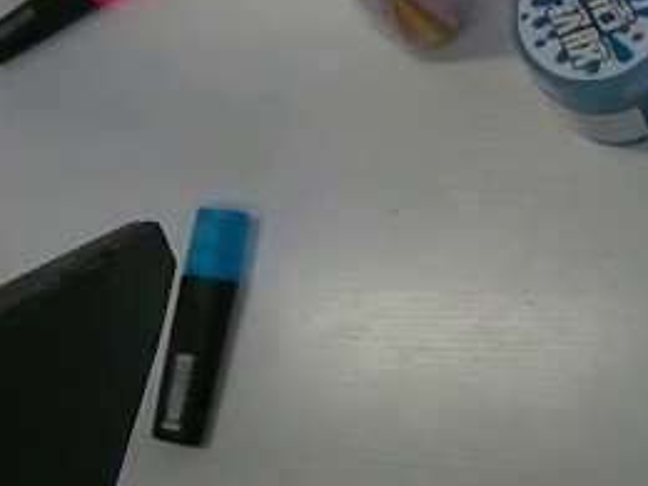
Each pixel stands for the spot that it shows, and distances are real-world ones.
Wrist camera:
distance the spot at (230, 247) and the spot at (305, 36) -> roughly 4.3 in
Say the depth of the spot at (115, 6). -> roughly 21.2 in
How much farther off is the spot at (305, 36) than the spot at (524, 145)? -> roughly 2.5 in
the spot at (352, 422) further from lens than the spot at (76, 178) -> no
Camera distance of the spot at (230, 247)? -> roughly 18.1 in
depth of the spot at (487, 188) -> roughly 16.6 in
